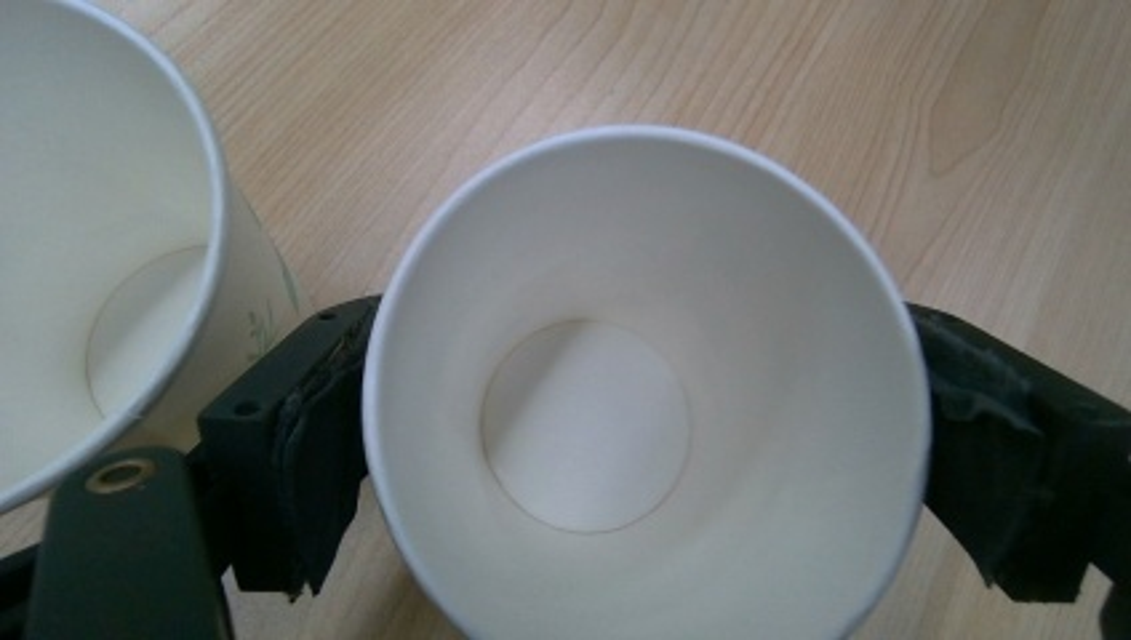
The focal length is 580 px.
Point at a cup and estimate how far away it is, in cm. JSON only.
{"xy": [646, 404], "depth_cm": 14.7}
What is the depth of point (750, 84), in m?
0.18
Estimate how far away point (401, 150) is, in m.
0.16
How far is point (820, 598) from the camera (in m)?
0.07
